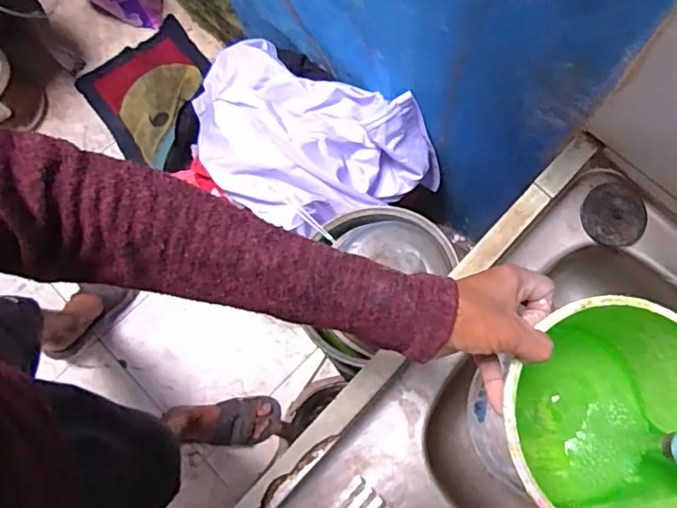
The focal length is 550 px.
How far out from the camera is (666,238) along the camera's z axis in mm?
636

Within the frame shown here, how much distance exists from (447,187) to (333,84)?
312mm

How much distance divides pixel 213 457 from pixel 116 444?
0.61m

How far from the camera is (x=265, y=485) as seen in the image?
0.60m

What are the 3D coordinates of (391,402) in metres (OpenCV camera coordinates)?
(0.063, 0.168, 0.619)

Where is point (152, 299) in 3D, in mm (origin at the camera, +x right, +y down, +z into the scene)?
(-465, 115, 1469)

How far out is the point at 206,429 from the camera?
130.9cm

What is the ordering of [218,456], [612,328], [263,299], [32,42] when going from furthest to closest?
[32,42] > [218,456] > [612,328] > [263,299]

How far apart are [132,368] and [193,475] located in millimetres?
311

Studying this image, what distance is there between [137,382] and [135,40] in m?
1.00

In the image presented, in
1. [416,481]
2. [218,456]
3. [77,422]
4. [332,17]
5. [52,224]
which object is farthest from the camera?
[218,456]

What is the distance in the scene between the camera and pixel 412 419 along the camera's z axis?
0.62 metres

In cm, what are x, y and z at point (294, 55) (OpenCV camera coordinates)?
(-8.9, -42.9, 119.5)

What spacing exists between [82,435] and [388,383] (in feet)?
1.28

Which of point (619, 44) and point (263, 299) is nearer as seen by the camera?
point (263, 299)

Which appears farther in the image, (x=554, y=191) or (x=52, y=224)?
(x=554, y=191)

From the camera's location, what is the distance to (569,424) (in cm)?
53.7

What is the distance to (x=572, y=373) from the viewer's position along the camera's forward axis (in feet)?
1.81

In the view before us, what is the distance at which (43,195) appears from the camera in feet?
1.05

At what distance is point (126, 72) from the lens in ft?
5.51

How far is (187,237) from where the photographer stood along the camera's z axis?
13.42 inches

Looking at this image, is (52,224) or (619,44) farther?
(619,44)

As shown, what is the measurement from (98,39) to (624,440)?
1.75 metres
